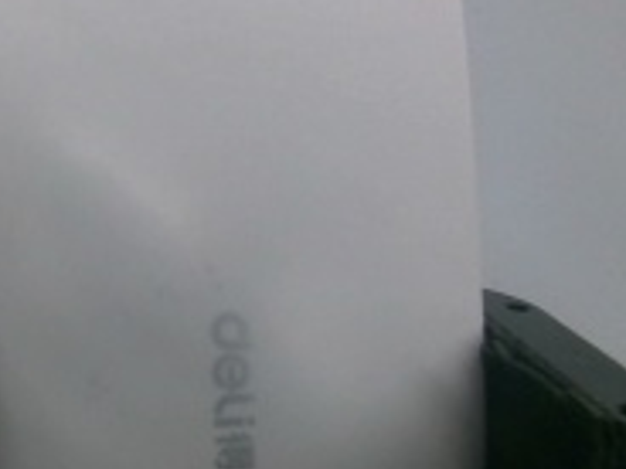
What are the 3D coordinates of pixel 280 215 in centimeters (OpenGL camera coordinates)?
(-0.4, 0.2, -8.7)

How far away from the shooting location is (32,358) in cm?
7.9

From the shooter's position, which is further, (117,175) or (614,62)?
(614,62)

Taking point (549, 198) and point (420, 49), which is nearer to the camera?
point (420, 49)

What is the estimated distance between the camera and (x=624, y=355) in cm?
13.3

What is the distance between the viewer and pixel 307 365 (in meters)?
0.085

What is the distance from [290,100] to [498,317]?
3.6 cm

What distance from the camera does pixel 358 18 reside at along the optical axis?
0.094 m

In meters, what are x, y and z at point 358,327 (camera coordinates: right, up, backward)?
(0.005, -0.011, -0.087)

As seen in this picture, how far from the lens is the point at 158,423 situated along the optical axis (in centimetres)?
8.0

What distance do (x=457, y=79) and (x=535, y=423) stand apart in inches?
1.62

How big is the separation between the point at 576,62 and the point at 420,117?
51 mm

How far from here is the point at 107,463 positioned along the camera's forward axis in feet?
0.260

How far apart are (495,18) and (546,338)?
0.206 ft

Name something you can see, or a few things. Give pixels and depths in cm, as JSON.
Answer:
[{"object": "eraser", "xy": [219, 304], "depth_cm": 8.3}]

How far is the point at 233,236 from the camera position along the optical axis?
3.34 inches

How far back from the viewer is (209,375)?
82 mm
